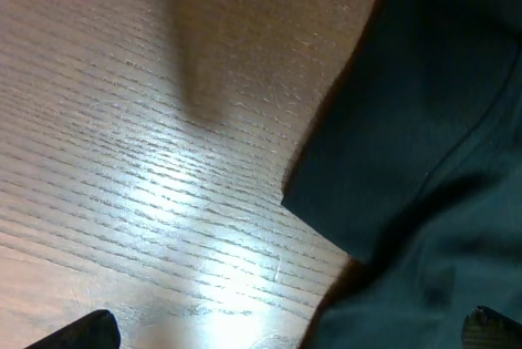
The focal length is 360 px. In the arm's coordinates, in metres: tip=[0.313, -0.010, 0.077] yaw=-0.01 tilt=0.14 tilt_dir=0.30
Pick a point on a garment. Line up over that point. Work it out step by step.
Garment: at (467, 181)
Going straight down, the gripper lands at: (265, 194)
Offset right in the picture ≈ 0.105 m
Offset up in the picture ≈ 0.005 m
Picture right, in the arm's axes = (cos(yaw), sin(yaw)) = (cos(-0.01), sin(-0.01)) = (1.000, -0.010)
Picture up, in the arm's axes = (-sin(yaw), cos(yaw)) = (0.010, 1.000)
Move = offset right × picture right + offset up × picture up = 0.105 × (1.000, -0.010) + 0.005 × (0.010, 1.000) = (0.105, 0.004) m
New position = tip + move = (0.313, -0.010) + (0.105, 0.004) = (0.418, -0.006) m
Length of the move = √(0.105² + 0.004²) = 0.105 m
Lined up already (within 0.02 m)? 0.105 ≥ 0.02, so no
